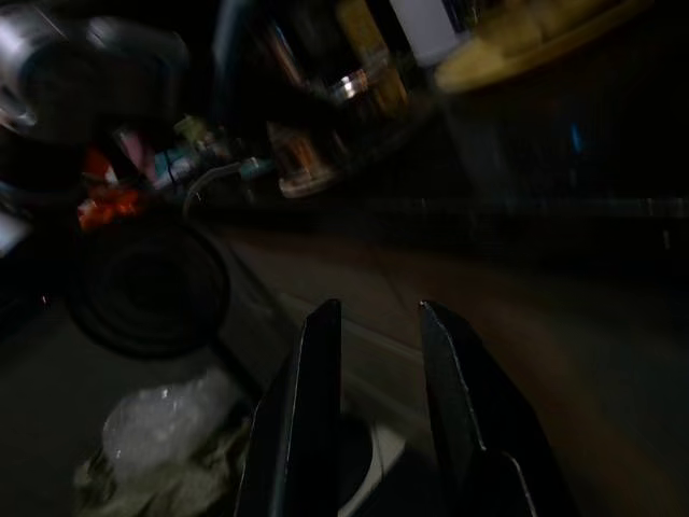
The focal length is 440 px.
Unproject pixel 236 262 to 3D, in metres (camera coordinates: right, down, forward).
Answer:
(-0.248, 0.023, 0.980)

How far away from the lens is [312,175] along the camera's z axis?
410mm

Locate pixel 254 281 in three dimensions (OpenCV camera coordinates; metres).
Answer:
(-0.206, 0.067, 0.980)

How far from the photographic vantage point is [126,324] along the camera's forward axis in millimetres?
894

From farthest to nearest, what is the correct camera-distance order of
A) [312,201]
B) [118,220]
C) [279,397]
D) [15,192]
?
[118,220] > [312,201] > [15,192] > [279,397]

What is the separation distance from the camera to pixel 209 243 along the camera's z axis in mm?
921

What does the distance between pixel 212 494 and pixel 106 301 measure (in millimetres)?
472

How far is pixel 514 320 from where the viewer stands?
32.1cm

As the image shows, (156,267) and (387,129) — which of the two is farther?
(156,267)

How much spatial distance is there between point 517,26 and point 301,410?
407 millimetres

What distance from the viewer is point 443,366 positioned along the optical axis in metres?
0.09

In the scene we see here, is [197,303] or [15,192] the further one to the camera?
[197,303]

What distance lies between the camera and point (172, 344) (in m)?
0.94

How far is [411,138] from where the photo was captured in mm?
373

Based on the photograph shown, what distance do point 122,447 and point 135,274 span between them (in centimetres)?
48.8

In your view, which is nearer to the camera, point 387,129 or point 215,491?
point 387,129

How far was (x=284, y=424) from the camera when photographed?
2.67 inches

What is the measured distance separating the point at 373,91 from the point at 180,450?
98.3 cm

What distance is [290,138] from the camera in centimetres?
39.9

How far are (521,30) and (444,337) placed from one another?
0.38 m

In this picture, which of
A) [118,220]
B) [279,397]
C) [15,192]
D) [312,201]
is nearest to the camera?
[279,397]

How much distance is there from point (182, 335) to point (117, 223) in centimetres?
27.3

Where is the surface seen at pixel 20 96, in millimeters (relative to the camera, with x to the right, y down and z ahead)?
(-188, -90, 248)
